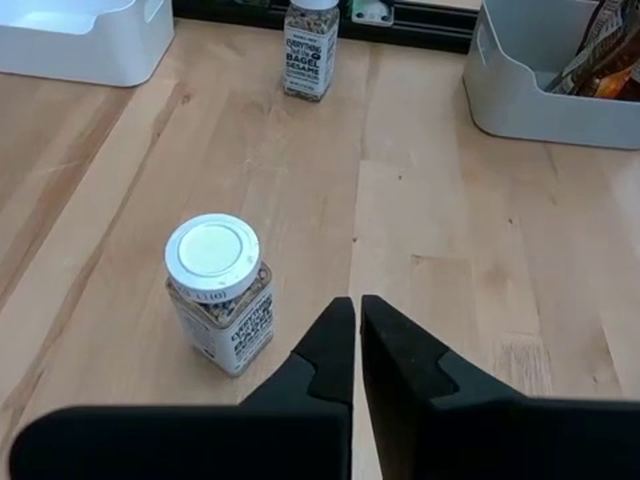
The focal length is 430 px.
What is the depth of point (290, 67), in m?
0.423
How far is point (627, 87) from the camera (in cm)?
41.5
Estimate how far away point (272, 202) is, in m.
0.363
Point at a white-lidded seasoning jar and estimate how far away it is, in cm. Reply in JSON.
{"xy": [219, 272], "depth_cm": 19.7}
